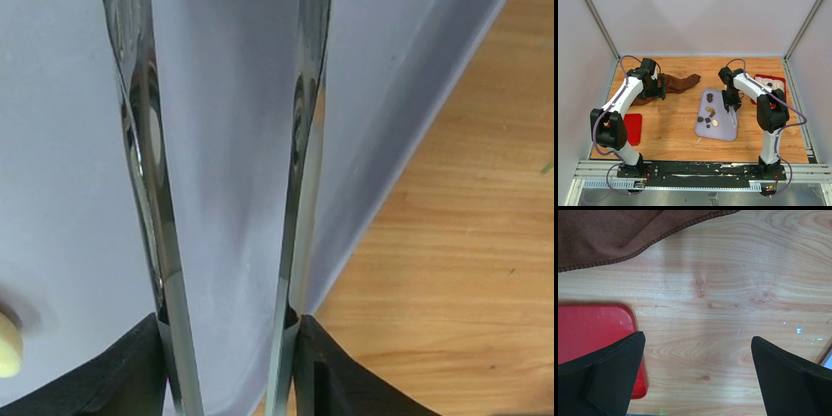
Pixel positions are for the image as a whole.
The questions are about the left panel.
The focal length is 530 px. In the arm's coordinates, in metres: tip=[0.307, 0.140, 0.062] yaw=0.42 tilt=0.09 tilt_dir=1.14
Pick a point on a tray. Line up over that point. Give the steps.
Tray: pixel (19, 89)
Going straight down, the gripper lands at: (226, 228)
Gap right in the image ≈ -0.051 m
Gap up in the image ≈ 0.055 m
Image right, in the arm's axes = (cos(yaw), sin(yaw)) = (cos(0.42), sin(0.42)) = (0.913, 0.408)
Image up, in the arm's axes = (-sin(yaw), cos(yaw)) = (-0.408, 0.913)
Move = gap right * image right + gap up * image up = -0.051 * (0.913, 0.408) + 0.055 * (-0.408, 0.913) = (-0.069, 0.029) m
Goal = tip + move = (0.307, 0.140) + (-0.069, 0.029) = (0.238, 0.169) m
Length of the move = sqrt((-0.069)^2 + 0.029^2) = 0.075 m
Lined up already (within 0.02 m)? 0.075 >= 0.02, so no
